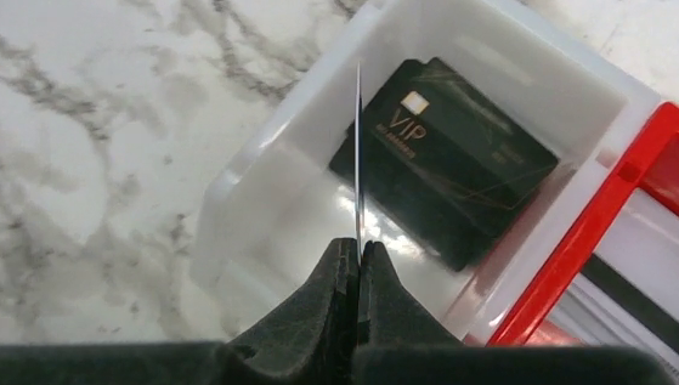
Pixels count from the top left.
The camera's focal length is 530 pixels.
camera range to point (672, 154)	0.205 m
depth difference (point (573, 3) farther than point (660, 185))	0.059 m
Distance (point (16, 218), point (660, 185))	0.334 m
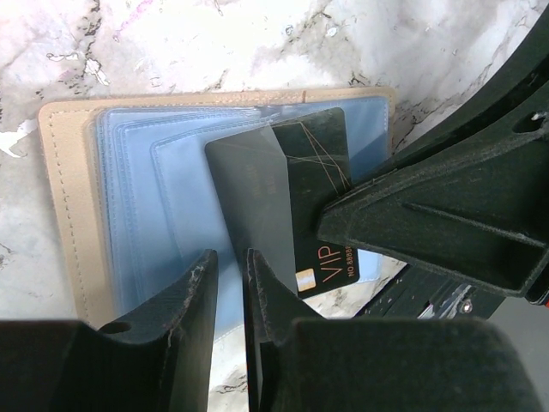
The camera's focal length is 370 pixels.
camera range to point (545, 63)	0.133 m
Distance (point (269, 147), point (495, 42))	0.183 m
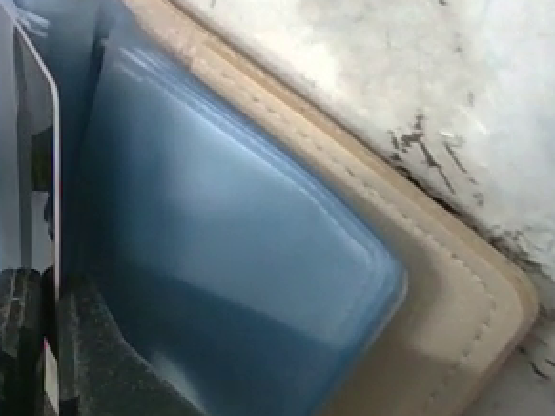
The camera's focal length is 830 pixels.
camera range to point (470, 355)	0.111 m
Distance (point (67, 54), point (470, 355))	0.080 m
